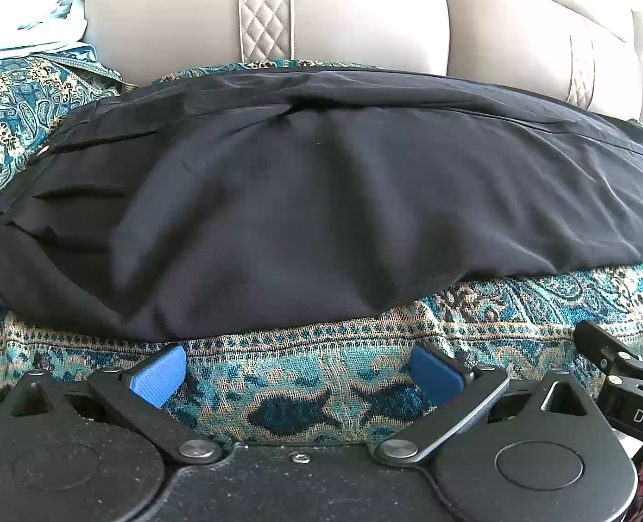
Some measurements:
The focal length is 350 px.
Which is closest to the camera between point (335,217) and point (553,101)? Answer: point (335,217)
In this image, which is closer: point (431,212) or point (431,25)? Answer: point (431,212)
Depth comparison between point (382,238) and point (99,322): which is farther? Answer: point (382,238)
